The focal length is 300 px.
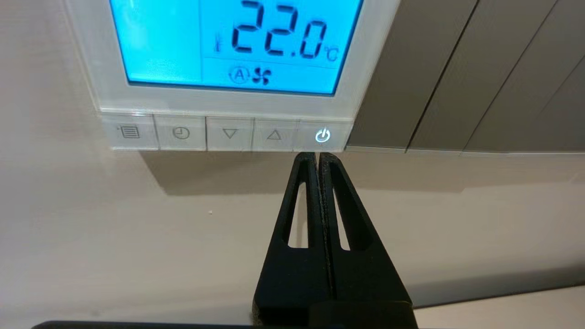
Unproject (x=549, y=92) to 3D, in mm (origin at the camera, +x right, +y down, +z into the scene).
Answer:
(109, -32, 124)

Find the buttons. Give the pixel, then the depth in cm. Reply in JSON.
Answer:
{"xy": [228, 134], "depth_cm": 10.7}

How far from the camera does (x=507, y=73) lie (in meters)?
0.113

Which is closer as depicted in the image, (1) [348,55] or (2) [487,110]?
(1) [348,55]

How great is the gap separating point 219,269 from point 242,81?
0.149m

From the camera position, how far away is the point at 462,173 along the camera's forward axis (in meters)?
0.178

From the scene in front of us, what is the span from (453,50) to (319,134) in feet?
0.181

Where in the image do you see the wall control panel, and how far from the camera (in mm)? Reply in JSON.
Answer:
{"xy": [228, 103], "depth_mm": 100}

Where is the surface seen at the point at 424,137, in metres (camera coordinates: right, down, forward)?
(0.057, -0.013, 0.129)

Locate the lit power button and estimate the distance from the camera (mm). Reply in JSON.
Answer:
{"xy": [322, 135], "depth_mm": 116}

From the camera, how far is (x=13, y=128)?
0.353ft

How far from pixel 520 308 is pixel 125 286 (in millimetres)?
342

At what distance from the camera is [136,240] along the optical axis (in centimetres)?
16.5

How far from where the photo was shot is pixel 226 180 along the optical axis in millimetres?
146

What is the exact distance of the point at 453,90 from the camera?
0.375 ft

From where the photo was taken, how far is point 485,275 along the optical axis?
1.008ft

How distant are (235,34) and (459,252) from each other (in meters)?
0.260

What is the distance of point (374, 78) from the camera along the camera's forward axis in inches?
4.18

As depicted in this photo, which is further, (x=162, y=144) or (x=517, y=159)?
(x=517, y=159)

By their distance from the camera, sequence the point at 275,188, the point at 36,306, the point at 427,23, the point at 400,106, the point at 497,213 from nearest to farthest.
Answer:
the point at 427,23 < the point at 400,106 < the point at 275,188 < the point at 36,306 < the point at 497,213
